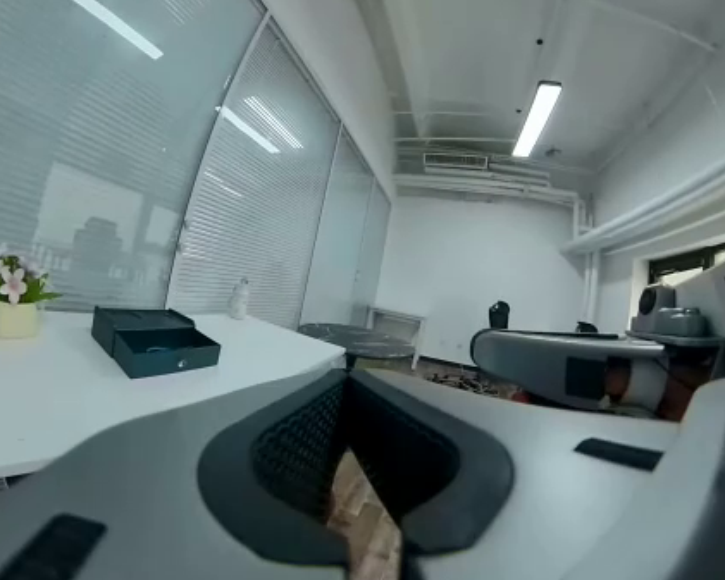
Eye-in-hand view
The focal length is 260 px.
viewer distance to the box located at (154, 338) (m) ... 0.59
point (402, 43) or point (393, 217) nearer camera ... point (402, 43)
camera range to point (529, 62) (m) ... 1.75
nearest pick (point (305, 298), point (336, 317)) ... point (305, 298)
extra depth of point (541, 322) over point (505, 26) (m) ... 2.07
